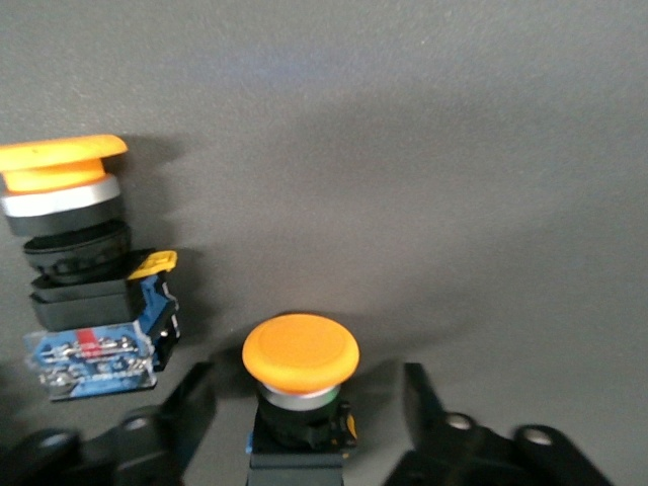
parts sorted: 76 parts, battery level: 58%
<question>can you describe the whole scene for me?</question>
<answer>two push-button switches with rounded yellow-orange caps are on a plain grey surface. one is at the left with a blue see-through part at its base, and the other is near the bottom between two black gripper fingers. the rest of the surface is mostly empty, with some soft shadows.</answer>
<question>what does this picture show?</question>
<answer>it shows a black gripper reaching around one of two mushroom-shaped push buttons on a plain surface.</answer>
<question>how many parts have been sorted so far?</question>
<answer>76 parts</answer>
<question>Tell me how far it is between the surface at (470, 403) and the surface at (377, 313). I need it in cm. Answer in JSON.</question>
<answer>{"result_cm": 6.1}</answer>
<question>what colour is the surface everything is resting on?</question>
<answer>it's grey.</answer>
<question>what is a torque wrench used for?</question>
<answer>it's used to tighten bolts to a set amount of torque.</answer>
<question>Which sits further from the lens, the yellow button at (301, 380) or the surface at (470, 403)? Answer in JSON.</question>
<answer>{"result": "surface at (470, 403)"}</answer>
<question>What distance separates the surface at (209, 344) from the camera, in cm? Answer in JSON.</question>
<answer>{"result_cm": 14.9}</answer>
